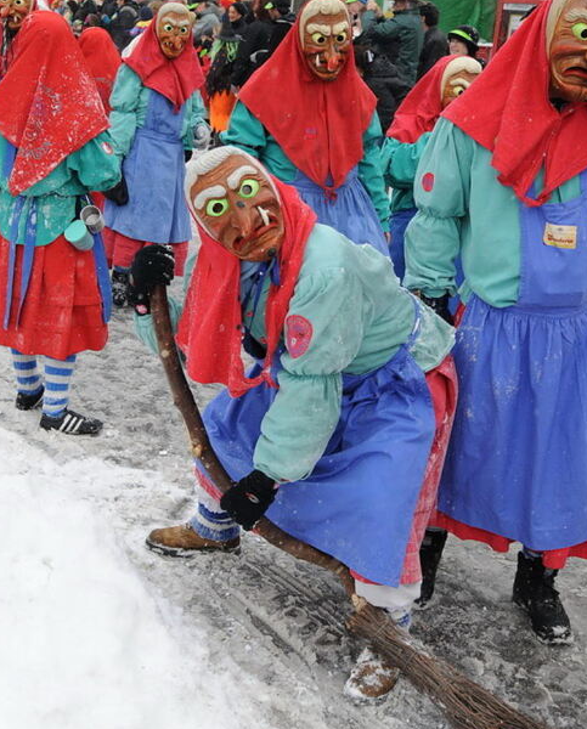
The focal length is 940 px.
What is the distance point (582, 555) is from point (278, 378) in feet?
3.99

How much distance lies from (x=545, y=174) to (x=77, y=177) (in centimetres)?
226

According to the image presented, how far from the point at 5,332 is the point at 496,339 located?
96.3 inches

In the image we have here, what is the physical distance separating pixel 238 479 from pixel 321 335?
0.73 metres

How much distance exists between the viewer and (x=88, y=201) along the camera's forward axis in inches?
172

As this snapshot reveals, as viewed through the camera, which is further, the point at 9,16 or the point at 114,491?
the point at 9,16

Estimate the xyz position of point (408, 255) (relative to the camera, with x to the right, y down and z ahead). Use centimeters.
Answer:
(38, -36, 310)

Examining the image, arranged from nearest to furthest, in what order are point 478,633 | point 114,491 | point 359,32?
point 478,633
point 114,491
point 359,32

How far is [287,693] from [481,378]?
1106 mm

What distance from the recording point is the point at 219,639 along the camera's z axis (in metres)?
2.98

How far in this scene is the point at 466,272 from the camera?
2986 mm

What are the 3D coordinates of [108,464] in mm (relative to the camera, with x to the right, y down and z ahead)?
(-800, 434, 4103)

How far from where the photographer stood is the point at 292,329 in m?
2.47

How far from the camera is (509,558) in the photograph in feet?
12.1

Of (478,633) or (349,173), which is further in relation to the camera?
(349,173)

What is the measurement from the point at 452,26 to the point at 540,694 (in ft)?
58.0

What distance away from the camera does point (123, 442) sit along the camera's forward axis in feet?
14.3

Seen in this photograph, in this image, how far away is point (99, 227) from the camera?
4.19 m

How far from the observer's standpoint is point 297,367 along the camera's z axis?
2493 mm

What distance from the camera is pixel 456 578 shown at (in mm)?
3500

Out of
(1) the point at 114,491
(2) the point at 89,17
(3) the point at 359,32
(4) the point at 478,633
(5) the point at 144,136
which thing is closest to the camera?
(4) the point at 478,633

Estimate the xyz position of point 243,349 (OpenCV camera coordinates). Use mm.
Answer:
(-162, -49, 3062)

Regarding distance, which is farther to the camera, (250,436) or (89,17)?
(89,17)
